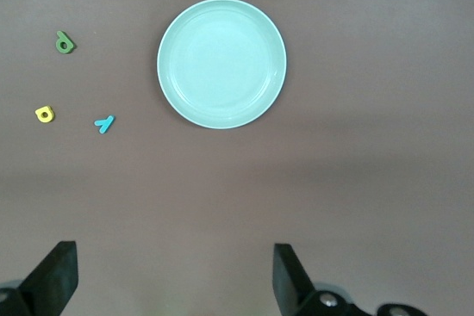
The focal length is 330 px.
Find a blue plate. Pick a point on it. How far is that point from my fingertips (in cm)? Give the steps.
Where the fingertips would meet: at (178, 250), depth ≈ 16.4 cm
Blue plate: at (221, 54), depth ≈ 52.8 cm
Ahead = object depth − fingertip depth = 52.8 − 16.4 = 36.4 cm
Right of the fingertips ≈ 4.5 cm
Down from the fingertips ≈ -17.8 cm
Straight-line distance = √(ahead² + right² + down²) = √(36.4² + 4.5² + (-17.8)²) = 40.8 cm
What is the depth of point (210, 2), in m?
0.492
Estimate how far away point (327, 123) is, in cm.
56.0
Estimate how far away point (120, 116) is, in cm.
55.7
